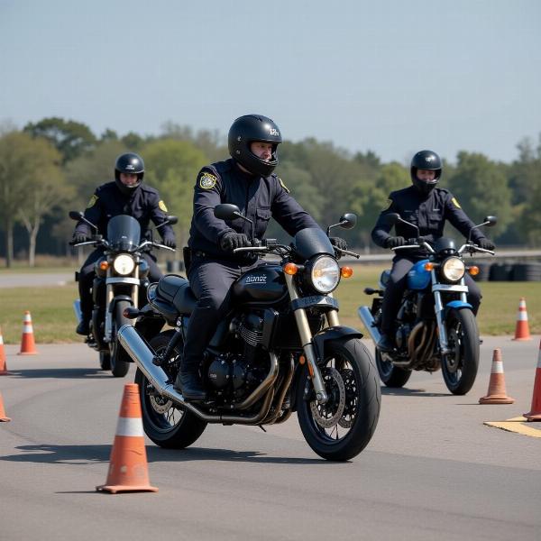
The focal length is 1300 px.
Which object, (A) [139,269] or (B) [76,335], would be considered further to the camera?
(B) [76,335]

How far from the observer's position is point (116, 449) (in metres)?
6.97

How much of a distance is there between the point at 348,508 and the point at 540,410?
13.1 feet

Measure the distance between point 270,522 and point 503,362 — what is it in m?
10.4

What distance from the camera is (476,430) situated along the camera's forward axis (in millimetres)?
9828

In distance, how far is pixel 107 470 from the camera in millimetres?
7727

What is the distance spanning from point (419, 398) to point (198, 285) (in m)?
4.39

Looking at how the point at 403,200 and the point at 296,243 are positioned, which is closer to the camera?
the point at 296,243

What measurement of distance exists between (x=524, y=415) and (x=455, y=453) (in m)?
1.84

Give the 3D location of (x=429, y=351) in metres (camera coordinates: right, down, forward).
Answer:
(1.58, 0.80, 12.93)

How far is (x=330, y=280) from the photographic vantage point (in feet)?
26.7

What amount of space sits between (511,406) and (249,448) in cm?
336

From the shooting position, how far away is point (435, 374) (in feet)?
50.1

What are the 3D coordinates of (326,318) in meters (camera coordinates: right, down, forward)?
(0.36, 0.31, 8.27)

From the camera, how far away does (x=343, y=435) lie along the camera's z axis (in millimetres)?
8367

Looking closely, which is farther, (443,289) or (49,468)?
(443,289)

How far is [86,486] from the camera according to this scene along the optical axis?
7.24 m

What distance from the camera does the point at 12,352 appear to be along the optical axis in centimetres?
1855

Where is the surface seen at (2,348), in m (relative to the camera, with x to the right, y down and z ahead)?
(-3.01, 0.87, 14.62)

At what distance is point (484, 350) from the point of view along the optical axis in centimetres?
1845

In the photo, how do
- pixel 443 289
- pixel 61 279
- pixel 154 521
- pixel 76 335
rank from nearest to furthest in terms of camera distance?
pixel 154 521, pixel 443 289, pixel 76 335, pixel 61 279

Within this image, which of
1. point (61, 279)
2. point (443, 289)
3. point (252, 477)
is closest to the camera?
point (252, 477)

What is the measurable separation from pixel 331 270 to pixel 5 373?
7.72m
